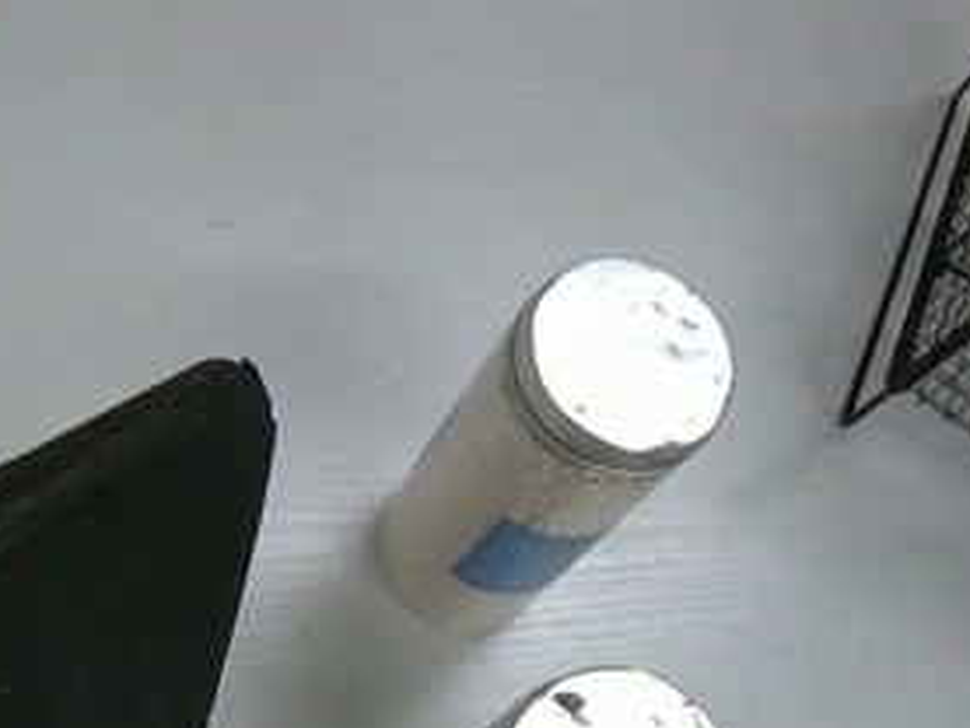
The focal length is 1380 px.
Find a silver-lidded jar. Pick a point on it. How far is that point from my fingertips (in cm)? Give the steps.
Where the fingertips would meet: at (638, 386), depth ≈ 14.9 cm
Silver-lidded jar: at (600, 390), depth ≈ 34.1 cm
Ahead = object depth − fingertip depth = 34.1 − 14.9 = 19.2 cm
Right of the fingertips ≈ -1.7 cm
Down from the fingertips ≈ 2.2 cm
Distance = √(ahead² + right² + down²) = √(19.2² + (-1.7)² + 2.2²) = 19.4 cm
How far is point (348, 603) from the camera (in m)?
0.434
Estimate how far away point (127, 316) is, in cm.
45.1
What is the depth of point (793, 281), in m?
0.586
